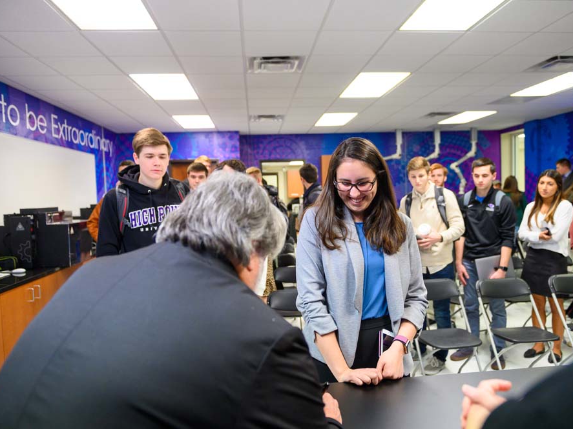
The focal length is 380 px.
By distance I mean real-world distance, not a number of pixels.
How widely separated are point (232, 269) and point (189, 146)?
29.9ft

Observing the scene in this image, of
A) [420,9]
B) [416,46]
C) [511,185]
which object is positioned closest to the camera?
[420,9]

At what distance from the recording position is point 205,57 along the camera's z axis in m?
4.35

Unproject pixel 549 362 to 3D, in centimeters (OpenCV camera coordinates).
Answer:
(231, 130, 329)

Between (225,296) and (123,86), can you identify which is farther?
(123,86)

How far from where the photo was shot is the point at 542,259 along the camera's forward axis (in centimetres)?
360

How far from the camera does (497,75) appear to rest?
17.6 ft

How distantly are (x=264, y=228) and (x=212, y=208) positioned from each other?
130 millimetres

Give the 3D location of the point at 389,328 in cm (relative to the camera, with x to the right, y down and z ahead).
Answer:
(42, 47, 154)

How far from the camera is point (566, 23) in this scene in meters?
3.67

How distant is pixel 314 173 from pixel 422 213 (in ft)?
5.01

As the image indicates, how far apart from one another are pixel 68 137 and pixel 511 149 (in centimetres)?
1108

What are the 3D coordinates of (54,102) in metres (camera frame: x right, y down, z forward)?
(-3.65, -1.76, 6.07)

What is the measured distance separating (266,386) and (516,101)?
26.5 feet

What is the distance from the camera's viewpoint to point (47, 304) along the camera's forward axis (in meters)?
0.77

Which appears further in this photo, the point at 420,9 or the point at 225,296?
the point at 420,9

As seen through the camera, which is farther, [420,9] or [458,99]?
[458,99]

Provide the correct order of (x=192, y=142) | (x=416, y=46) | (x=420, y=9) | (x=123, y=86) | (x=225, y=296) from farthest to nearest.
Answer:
(x=192, y=142) → (x=123, y=86) → (x=416, y=46) → (x=420, y=9) → (x=225, y=296)

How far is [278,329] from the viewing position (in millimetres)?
690

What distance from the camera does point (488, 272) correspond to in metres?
3.42

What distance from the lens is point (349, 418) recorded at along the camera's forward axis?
1.07 m

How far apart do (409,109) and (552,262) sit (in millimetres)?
4778

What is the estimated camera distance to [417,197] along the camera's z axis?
11.8 feet
